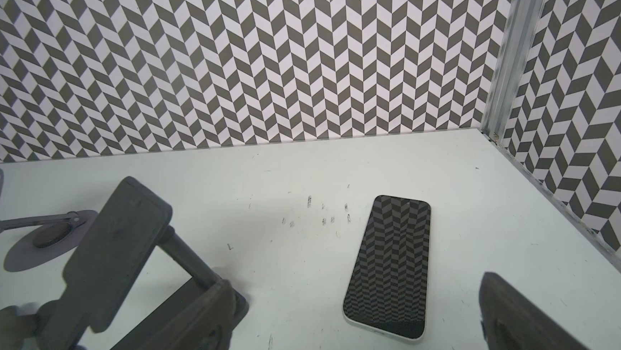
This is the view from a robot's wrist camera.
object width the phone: 2.8 inches
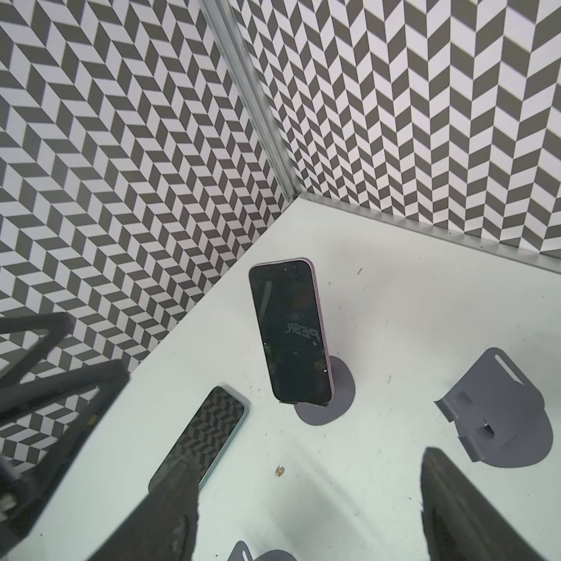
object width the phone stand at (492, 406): 4.2 inches
